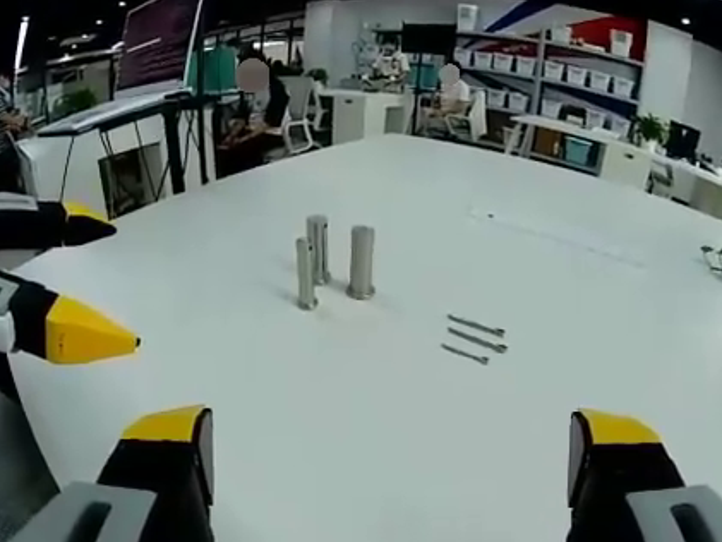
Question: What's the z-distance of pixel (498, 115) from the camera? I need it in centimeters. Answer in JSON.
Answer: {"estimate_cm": 453.4}

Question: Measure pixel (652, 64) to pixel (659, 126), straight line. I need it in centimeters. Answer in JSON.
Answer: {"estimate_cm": 223.3}

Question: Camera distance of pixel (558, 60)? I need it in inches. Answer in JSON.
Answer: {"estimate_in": 150.2}

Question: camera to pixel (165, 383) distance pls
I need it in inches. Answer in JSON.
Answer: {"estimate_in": 8.8}

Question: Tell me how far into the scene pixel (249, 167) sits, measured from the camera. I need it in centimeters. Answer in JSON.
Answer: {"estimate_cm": 230.0}

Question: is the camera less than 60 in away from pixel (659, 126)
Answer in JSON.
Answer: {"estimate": false}

